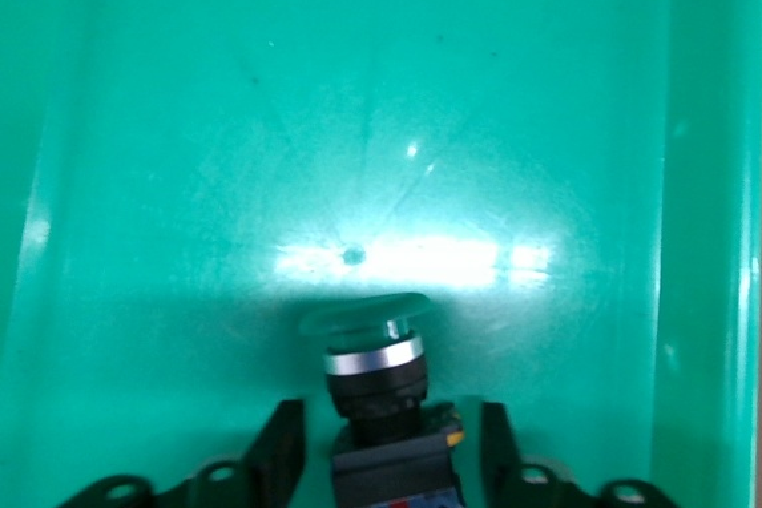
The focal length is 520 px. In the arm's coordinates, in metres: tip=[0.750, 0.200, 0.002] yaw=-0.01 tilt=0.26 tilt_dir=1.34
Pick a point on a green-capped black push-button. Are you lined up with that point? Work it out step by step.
Green-capped black push-button: at (379, 387)
Where the gripper would land: (395, 430)
Gap right in the picture: about -0.004 m
Gap up in the picture: about 0.017 m
Picture right, in the arm's axes = (cos(yaw), sin(yaw)) = (cos(-0.01), sin(-0.01)) = (1.000, -0.010)
Picture up, in the arm's axes = (-sin(yaw), cos(yaw)) = (0.010, 1.000)
Move = gap right * picture right + gap up * picture up = -0.004 * (1.000, -0.010) + 0.017 * (0.010, 1.000) = (-0.004, 0.017) m
New position = tip + move = (0.750, 0.200) + (-0.004, 0.017) = (0.746, 0.217) m
Length of the move = sqrt((-0.004)^2 + 0.017^2) = 0.017 m
Lined up (within 0.02 m)? 0.017 < 0.02, so yes
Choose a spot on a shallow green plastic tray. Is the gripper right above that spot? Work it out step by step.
Shallow green plastic tray: at (160, 121)
Where the gripper would land: (395, 430)
Gap right in the picture: about -0.078 m
Gap up in the picture: about 0.101 m
Picture right, in the arm's axes = (cos(yaw), sin(yaw)) = (cos(-0.01), sin(-0.01)) = (1.000, -0.010)
Picture up, in the arm's axes = (-sin(yaw), cos(yaw)) = (0.010, 1.000)
Move = gap right * picture right + gap up * picture up = -0.078 * (1.000, -0.010) + 0.101 * (0.010, 1.000) = (-0.077, 0.102) m
New position = tip + move = (0.750, 0.200) + (-0.077, 0.102) = (0.673, 0.302) m
Length of the move = sqrt((-0.077)^2 + 0.102^2) = 0.128 m
Lined up (within 0.02 m)? 0.128 >= 0.02, so no
